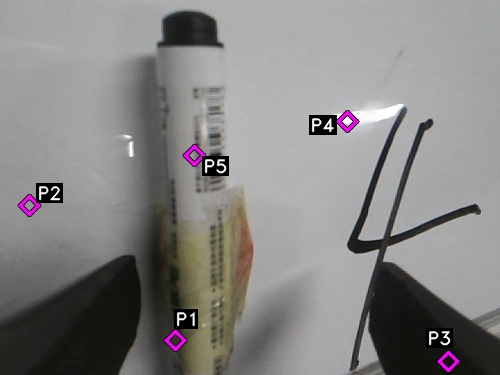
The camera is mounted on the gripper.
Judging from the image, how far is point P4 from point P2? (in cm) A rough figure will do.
9cm

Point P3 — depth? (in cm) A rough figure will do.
8cm

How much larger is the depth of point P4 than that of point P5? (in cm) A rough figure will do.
4cm

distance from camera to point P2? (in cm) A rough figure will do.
10cm

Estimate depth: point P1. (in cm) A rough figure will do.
11cm

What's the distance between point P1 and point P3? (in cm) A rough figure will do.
7cm

